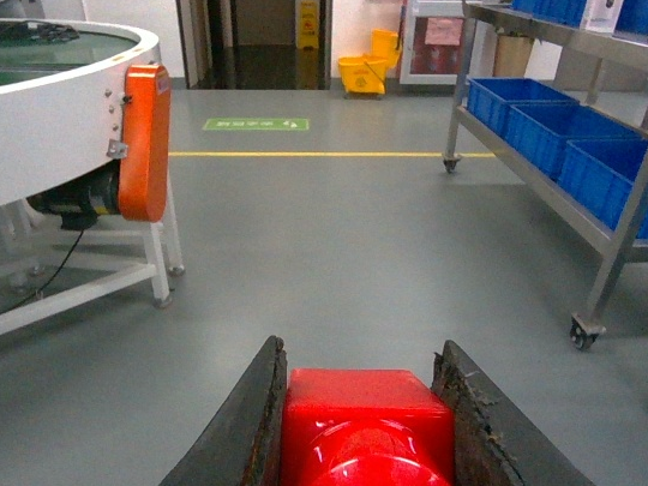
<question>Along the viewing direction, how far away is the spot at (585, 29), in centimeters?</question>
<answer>169 cm, roughly.</answer>
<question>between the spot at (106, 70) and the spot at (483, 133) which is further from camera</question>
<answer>The spot at (483, 133), by depth.</answer>
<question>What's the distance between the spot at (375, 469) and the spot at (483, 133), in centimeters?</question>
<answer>Close to 247 cm.</answer>
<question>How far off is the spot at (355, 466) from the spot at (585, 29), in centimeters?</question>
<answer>200 cm or so.</answer>
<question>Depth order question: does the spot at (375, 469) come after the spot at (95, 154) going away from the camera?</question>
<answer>No.</answer>
